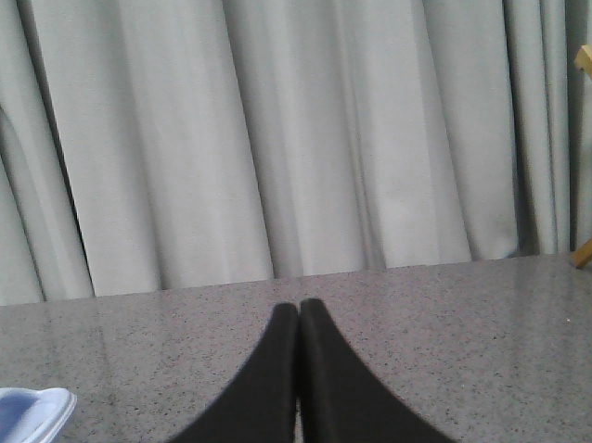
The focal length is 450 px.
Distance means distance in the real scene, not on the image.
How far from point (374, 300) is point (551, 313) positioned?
0.643 feet

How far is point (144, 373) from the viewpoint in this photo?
18.53 inches

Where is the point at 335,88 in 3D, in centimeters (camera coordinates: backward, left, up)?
(-63.9, -5.6, 18.8)

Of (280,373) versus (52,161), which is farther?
(52,161)

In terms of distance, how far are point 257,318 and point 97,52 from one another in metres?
0.411

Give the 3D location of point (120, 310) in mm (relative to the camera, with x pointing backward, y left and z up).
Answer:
(-637, 243, -122)

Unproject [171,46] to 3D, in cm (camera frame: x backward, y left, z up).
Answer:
(-62.4, 17.1, 24.0)

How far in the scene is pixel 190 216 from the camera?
0.692 meters

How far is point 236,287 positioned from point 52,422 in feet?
1.294

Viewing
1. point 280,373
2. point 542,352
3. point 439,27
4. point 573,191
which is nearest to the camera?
point 280,373

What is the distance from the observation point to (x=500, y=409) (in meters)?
0.365

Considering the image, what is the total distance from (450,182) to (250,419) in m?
0.629

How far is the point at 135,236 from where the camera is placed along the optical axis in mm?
676

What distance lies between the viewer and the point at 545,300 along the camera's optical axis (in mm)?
534

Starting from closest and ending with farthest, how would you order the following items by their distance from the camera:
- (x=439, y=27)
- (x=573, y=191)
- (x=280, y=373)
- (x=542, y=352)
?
(x=280, y=373), (x=542, y=352), (x=439, y=27), (x=573, y=191)

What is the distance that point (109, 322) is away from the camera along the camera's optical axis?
603 mm

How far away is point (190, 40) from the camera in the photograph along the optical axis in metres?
0.605

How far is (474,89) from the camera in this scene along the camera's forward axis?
0.640 m

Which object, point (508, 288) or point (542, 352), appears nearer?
point (542, 352)

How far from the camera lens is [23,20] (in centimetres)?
61.8

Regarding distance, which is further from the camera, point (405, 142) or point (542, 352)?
point (405, 142)

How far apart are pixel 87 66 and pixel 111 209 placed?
198 mm

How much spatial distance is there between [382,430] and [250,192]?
1.999 feet
